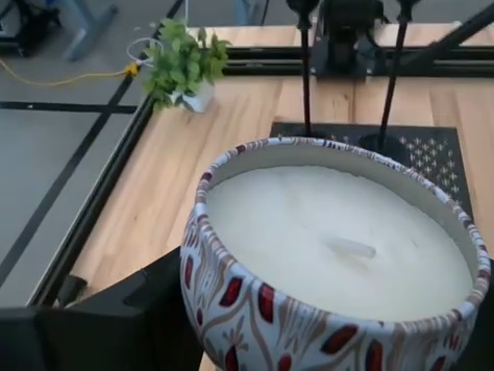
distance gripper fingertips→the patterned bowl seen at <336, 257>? Something like 2.8 cm.
